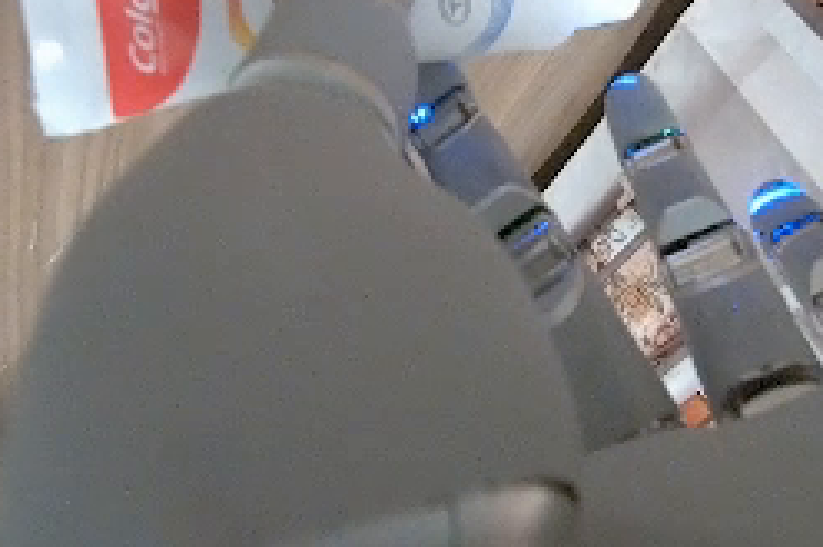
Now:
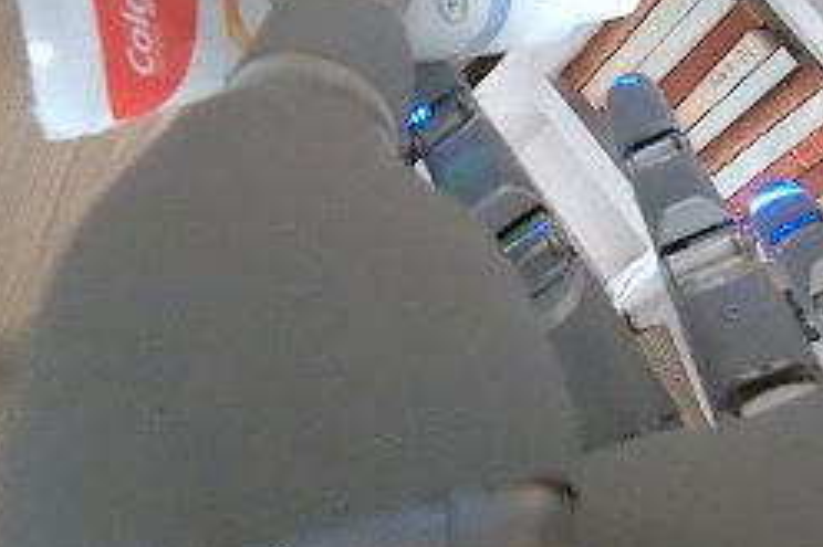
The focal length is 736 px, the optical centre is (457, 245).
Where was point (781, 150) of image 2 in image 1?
out of view
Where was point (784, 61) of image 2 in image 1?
out of view
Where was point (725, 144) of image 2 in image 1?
out of view
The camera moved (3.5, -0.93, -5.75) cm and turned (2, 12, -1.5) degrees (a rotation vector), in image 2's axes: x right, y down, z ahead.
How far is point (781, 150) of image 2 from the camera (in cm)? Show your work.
In image 1: out of view, so can't triangulate
Depth ≈ 48.3 cm
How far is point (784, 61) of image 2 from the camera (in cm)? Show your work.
In image 1: out of view, so can't triangulate
Depth ≈ 46.2 cm
